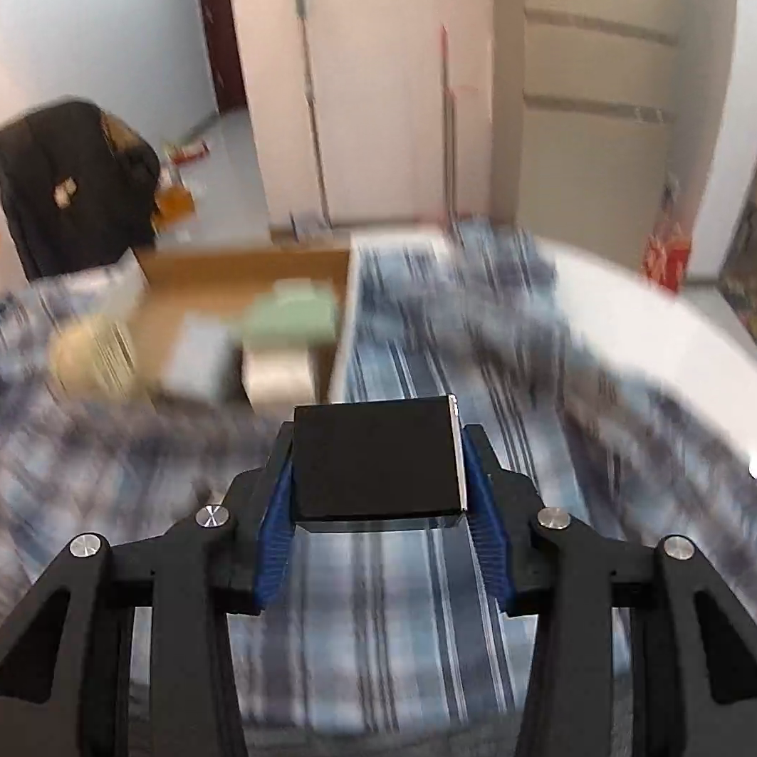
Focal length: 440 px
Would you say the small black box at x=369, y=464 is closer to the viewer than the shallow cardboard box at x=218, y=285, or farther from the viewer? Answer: Closer.
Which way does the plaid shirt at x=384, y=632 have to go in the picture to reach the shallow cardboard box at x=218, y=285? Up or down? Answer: Up.
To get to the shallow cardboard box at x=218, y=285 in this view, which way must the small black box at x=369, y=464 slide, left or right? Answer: Left.
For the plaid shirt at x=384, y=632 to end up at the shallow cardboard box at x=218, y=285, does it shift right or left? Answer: Left.
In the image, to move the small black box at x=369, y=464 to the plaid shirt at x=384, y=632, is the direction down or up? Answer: Down.
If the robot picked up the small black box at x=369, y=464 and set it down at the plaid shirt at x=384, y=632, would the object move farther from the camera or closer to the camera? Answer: Farther.
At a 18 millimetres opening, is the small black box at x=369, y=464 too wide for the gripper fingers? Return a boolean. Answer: True
